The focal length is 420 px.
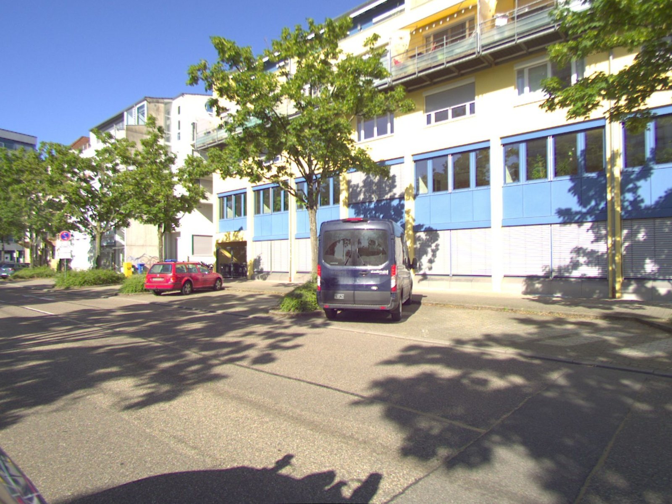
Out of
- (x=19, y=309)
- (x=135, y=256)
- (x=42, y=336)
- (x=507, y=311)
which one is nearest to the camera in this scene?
(x=42, y=336)

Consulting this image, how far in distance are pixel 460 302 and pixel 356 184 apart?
32.5 ft

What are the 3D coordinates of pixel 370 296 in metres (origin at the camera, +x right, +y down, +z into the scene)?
(0.78, 0.99, 9.57)

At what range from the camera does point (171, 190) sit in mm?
20484

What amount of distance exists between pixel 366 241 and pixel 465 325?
3.05 metres

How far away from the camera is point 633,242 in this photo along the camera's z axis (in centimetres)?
1411

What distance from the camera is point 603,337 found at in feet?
27.0

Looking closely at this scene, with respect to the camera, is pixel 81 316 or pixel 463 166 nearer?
pixel 81 316

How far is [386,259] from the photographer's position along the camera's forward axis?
380 inches

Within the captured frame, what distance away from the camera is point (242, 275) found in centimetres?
3073

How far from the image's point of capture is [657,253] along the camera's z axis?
1367 centimetres

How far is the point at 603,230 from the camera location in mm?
14646

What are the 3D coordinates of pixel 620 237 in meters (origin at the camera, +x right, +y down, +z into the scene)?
(9.58, -0.47, 14.24)

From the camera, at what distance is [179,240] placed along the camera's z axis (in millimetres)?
43972

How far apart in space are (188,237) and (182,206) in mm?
22960

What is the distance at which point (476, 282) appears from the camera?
17.4 metres

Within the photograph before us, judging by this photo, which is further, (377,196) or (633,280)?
(377,196)

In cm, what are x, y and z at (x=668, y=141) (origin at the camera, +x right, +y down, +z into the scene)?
(1325, -428, 1691)

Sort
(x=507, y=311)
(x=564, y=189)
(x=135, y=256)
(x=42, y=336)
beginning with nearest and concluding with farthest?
(x=42, y=336), (x=507, y=311), (x=564, y=189), (x=135, y=256)

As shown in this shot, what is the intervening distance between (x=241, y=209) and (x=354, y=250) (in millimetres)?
19811

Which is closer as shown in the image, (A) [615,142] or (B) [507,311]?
(B) [507,311]

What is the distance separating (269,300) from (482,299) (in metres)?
7.89

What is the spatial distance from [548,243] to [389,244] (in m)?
9.10
